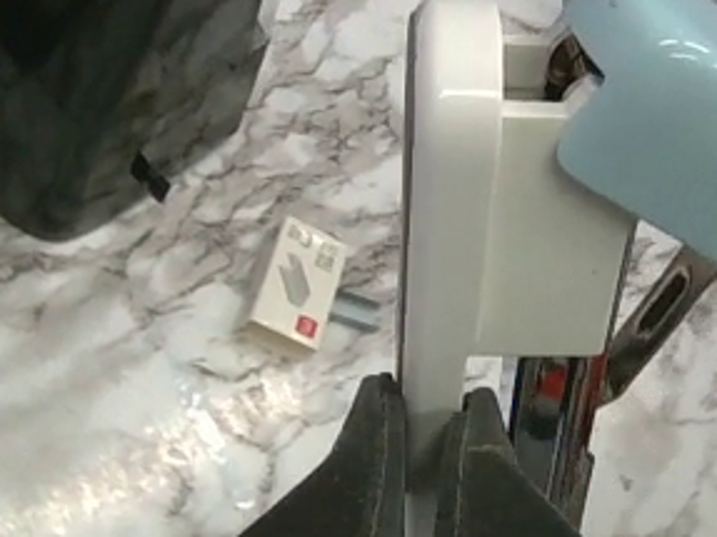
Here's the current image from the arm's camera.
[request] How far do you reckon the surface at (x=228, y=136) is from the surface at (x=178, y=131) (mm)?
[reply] The vector from the surface at (x=228, y=136) to the surface at (x=178, y=131) has a length of 54 mm.
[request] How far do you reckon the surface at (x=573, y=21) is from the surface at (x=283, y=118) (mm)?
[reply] The vector from the surface at (x=573, y=21) to the surface at (x=283, y=118) has a length of 361 mm.
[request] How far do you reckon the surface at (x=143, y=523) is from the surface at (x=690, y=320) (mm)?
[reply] The vector from the surface at (x=143, y=523) to the surface at (x=690, y=320) has a length of 326 mm.
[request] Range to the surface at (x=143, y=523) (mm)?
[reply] The surface at (x=143, y=523) is at a depth of 352 mm.
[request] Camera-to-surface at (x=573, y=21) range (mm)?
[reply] The distance between the lens and the surface at (x=573, y=21) is 108 mm.
